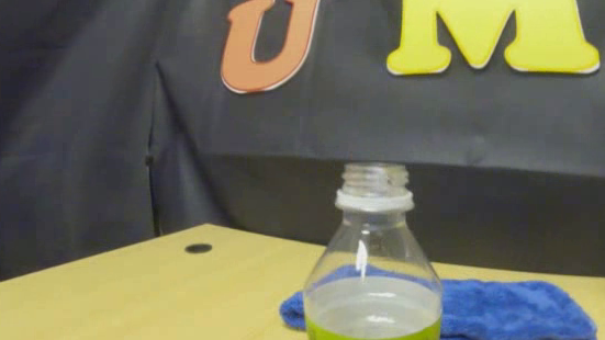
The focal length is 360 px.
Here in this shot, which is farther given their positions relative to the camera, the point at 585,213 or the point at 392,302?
the point at 585,213

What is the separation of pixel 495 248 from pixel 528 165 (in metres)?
0.161

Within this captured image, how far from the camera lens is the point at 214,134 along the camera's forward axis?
3.052 ft

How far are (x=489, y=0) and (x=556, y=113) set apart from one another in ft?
0.852

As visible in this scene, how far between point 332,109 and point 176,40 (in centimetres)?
81.3

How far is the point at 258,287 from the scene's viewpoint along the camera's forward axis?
1.586 feet

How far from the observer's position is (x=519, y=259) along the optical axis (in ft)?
1.482

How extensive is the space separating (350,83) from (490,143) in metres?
0.297

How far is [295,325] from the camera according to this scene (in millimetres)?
349

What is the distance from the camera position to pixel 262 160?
793 mm

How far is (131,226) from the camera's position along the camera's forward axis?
105.6 cm

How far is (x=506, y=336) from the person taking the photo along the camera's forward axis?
0.260 m

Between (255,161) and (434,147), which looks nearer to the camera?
(434,147)

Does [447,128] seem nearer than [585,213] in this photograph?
No

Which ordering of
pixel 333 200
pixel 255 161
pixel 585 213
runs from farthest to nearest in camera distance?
pixel 255 161 > pixel 333 200 > pixel 585 213

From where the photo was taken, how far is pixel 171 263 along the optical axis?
1.967 ft

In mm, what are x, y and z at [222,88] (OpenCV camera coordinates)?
(-229, -255, 935)

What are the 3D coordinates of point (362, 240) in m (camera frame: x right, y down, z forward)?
(0.023, 0.032, 0.135)

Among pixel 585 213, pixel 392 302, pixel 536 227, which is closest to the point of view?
pixel 392 302

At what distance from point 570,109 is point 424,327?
47.2 cm

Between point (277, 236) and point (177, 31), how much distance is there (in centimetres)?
93.4

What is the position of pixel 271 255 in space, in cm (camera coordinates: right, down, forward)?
(-6.2, 17.9, 64.6)

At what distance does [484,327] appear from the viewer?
277 millimetres
